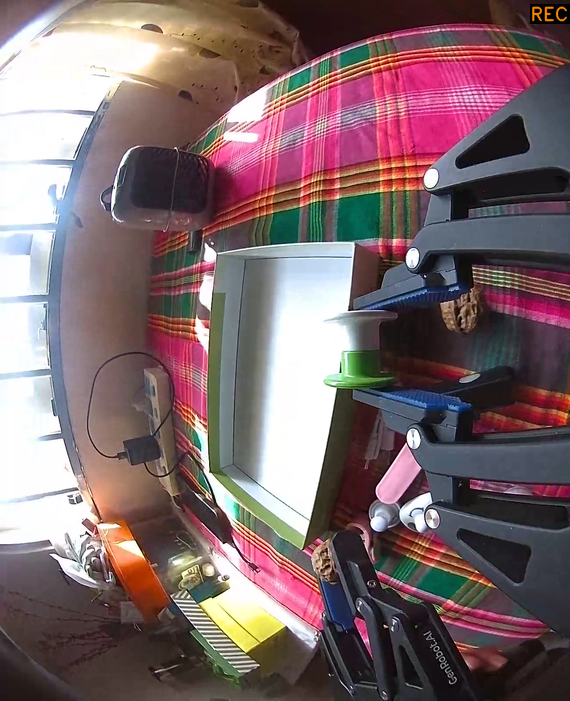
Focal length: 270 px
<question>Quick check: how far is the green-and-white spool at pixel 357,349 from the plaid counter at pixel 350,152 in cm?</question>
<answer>17.3 cm.</answer>
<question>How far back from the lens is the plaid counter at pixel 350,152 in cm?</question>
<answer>16.9 cm.</answer>
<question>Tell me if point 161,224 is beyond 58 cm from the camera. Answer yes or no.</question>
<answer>No.</answer>
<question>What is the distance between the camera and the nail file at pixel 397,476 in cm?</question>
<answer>14.6 cm.</answer>
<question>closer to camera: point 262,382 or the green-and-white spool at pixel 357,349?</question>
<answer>The green-and-white spool at pixel 357,349.</answer>
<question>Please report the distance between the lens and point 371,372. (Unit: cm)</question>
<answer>10.4 cm.</answer>
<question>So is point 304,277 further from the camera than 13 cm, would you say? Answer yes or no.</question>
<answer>Yes.</answer>
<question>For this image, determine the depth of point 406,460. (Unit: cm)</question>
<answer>14.4 cm.</answer>
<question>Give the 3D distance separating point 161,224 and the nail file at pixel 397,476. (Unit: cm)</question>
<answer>33.9 cm.</answer>
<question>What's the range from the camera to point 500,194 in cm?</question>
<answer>4.9 cm.</answer>
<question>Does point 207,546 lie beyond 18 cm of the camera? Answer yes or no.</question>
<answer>Yes.</answer>
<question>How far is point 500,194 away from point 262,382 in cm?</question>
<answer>23.5 cm.</answer>
